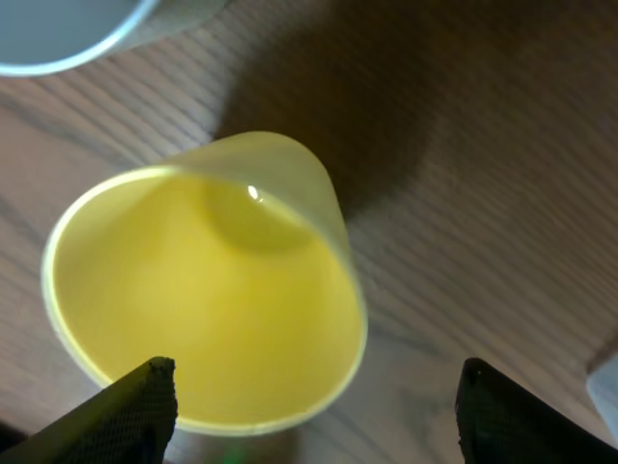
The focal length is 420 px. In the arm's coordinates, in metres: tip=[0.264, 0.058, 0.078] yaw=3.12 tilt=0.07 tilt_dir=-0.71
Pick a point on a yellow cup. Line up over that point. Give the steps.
Yellow cup: pixel (198, 272)
Spot straight below the gripper: (319, 231)
Offset right in the picture ≈ -0.045 m
Offset up in the picture ≈ -0.008 m
Picture right, in the arm's axes = (cos(yaw), sin(yaw)) = (cos(3.12), sin(3.12)) = (-1.000, 0.022)
Picture up, in the arm's axes = (-sin(yaw), cos(yaw)) = (-0.022, -1.000)
Move = offset right × picture right + offset up × picture up = -0.045 × (-1.000, 0.022) + (-0.008) × (-0.022, -1.000) = (0.045, 0.007) m
Goal = tip + move = (0.264, 0.058) + (0.045, 0.007) = (0.309, 0.065) m
Length of the move = √(0.045² + 0.007²) = 0.046 m
Lined up before the move (within 0.02 m)? 0.046 ≥ 0.02, so no
